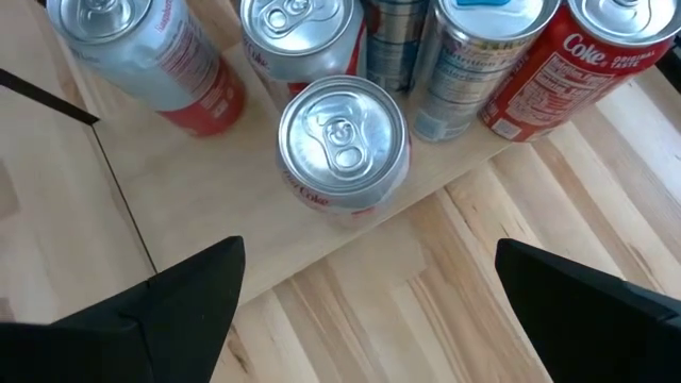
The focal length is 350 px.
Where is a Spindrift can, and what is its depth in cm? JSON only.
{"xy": [481, 32], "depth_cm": 14.4}
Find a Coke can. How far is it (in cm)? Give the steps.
Position in the image: (344, 134)
Endpoints: (286, 107), (400, 185)
Apparent size = sqrt((400 - 286)^2 + (185 - 107)^2) = 138 px
Real size ≈ 6.1 cm
Distance from the camera = focal length * real size / apparent size = 350 * 6.1 / 138 = 15.5 cm
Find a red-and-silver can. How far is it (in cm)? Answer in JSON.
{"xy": [603, 40], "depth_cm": 15.2}
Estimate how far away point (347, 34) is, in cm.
16.3
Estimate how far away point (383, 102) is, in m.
0.15
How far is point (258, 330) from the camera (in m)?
0.30
